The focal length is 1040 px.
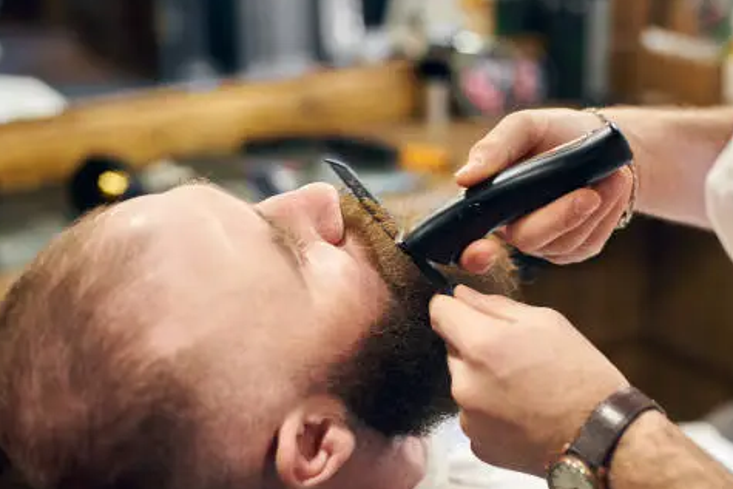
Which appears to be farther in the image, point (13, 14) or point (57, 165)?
point (13, 14)

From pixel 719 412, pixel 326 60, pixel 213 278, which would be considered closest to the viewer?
pixel 213 278

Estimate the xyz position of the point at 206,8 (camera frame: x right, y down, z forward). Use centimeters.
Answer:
(-41, -60, 265)

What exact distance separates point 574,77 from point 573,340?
1.78m

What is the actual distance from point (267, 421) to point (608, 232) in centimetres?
44

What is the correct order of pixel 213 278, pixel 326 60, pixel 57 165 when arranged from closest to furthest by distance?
pixel 213 278 < pixel 57 165 < pixel 326 60

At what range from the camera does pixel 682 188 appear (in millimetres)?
1245

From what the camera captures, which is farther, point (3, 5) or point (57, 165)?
point (3, 5)

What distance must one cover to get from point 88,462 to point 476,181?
0.46 meters

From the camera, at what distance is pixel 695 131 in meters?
1.25

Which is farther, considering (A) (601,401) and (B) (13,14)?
(B) (13,14)

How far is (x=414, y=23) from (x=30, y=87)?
0.95 m

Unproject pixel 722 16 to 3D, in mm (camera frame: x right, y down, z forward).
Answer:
(842, -540, 2435)

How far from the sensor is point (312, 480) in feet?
3.51

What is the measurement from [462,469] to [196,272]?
477 millimetres

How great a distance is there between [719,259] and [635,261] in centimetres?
24

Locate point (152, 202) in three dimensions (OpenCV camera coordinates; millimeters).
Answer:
(-222, -43, 1087)

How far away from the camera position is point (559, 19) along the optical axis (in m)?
2.56

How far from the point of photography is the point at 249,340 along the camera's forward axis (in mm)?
1028

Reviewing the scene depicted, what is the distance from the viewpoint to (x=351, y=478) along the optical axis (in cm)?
117

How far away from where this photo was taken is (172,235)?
3.44ft

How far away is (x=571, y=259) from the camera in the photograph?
1196 mm

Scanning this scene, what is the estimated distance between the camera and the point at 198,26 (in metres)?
2.62
